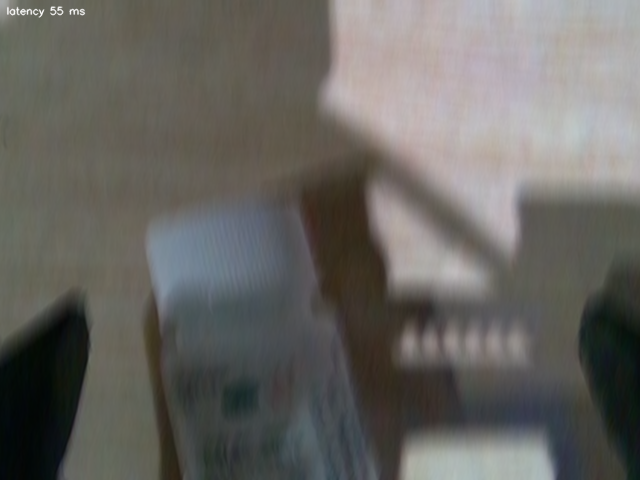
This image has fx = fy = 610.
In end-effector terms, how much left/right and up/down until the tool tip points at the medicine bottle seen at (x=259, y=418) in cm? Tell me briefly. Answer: 1.1cm to the left and 0.3cm down, then it's aligned.
